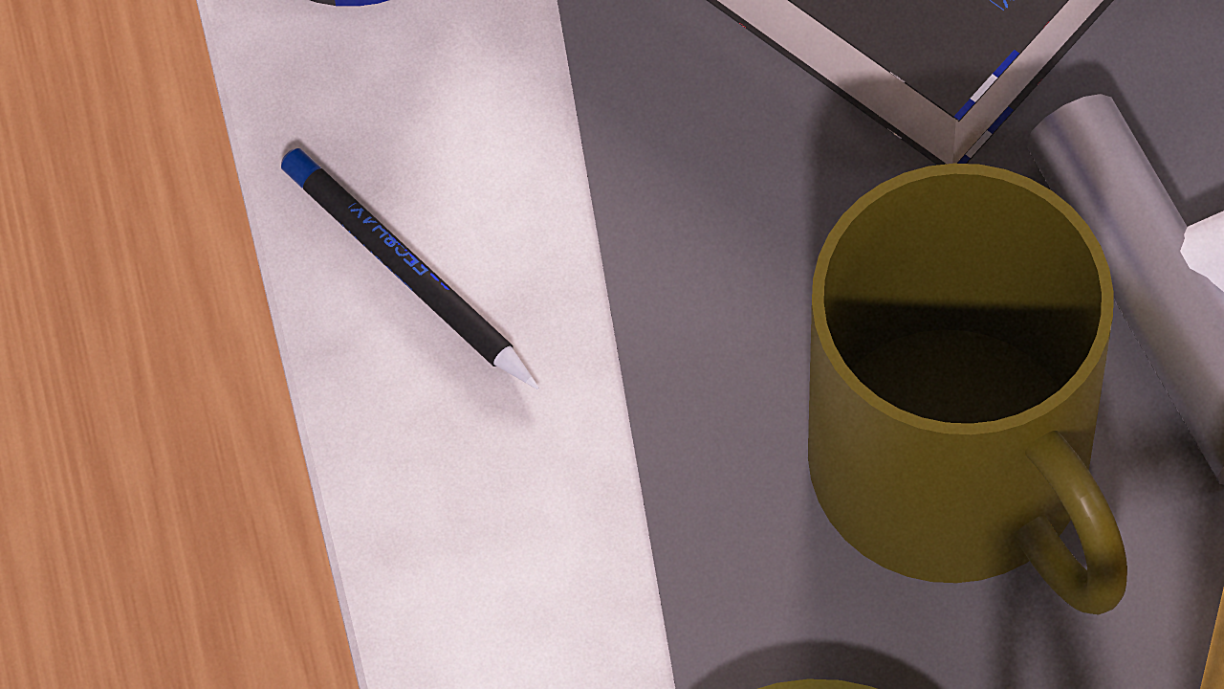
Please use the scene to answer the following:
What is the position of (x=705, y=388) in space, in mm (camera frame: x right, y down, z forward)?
(25, 12, 1285)

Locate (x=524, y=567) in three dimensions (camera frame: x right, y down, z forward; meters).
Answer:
(-0.023, 0.059, 1.265)

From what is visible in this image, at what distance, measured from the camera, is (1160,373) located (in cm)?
126.7

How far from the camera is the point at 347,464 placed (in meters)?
1.280

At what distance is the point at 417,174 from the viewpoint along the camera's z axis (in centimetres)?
131.6

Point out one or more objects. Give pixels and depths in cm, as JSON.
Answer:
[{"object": "pen", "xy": [404, 264], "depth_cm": 129.6}]

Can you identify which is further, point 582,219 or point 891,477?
point 582,219

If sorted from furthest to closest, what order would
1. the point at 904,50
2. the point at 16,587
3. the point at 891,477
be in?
the point at 16,587 → the point at 904,50 → the point at 891,477

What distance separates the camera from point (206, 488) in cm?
223.1

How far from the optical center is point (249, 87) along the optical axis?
1.330 meters

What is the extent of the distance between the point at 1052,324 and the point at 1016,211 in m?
0.051

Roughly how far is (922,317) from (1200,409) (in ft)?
0.259

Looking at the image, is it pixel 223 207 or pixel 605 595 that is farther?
pixel 223 207

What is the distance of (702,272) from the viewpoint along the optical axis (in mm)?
1299

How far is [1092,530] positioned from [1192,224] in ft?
0.435

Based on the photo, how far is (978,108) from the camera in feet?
4.251

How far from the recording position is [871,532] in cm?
124.5
